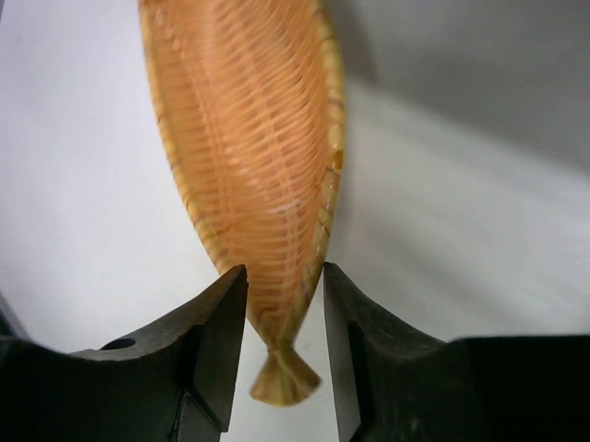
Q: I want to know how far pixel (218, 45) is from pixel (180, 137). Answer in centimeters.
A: 5.4 centimeters
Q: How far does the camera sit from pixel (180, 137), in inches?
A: 7.7 inches
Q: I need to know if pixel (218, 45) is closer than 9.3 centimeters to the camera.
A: no
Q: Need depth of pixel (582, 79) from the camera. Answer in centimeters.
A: 13.3 centimeters
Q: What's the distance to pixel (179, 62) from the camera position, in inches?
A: 8.0 inches
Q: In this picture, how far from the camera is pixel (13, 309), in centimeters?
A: 37.0 centimeters
